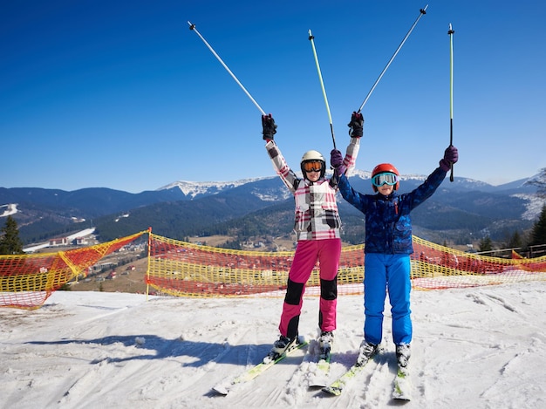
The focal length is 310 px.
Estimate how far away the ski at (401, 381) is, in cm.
287.9
